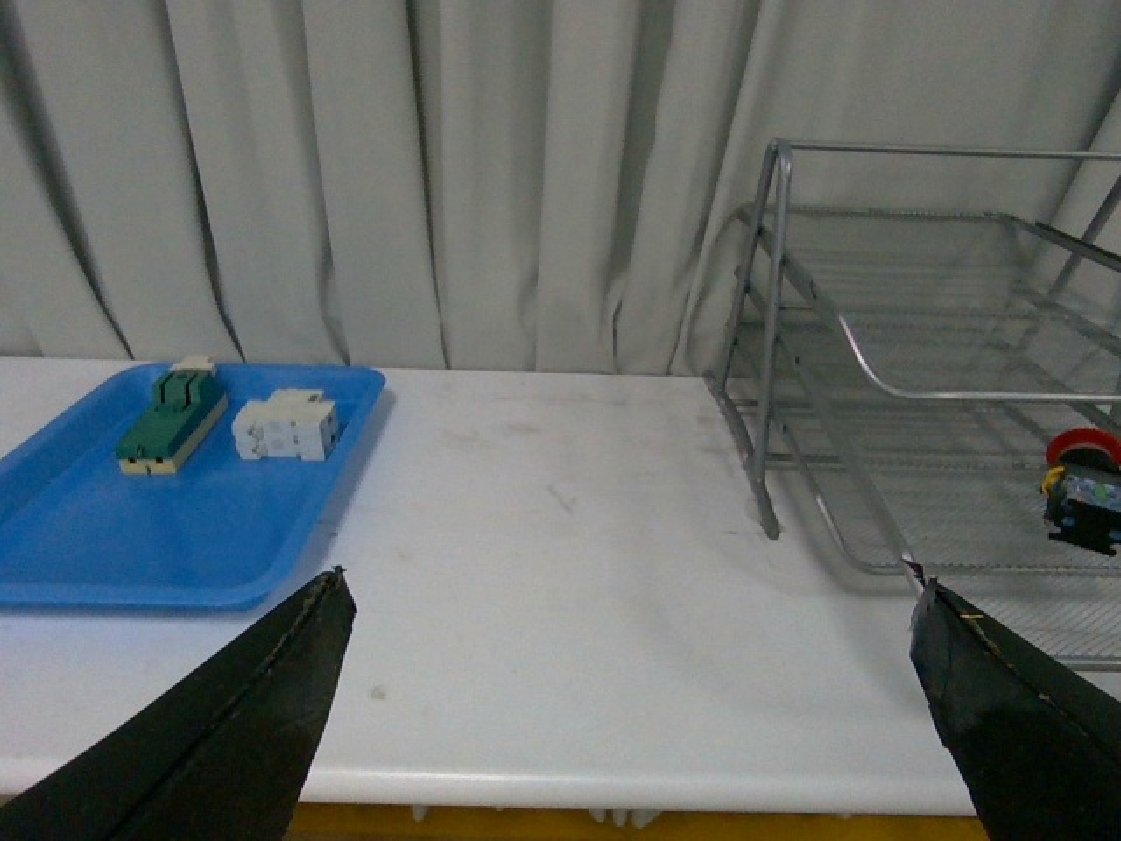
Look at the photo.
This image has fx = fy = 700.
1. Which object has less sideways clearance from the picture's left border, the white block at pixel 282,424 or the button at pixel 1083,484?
the white block
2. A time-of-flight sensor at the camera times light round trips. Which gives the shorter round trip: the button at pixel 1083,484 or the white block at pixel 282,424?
the button
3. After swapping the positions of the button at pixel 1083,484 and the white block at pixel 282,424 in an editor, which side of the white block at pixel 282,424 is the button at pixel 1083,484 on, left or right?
left
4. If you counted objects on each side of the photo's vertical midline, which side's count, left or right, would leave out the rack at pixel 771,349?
left
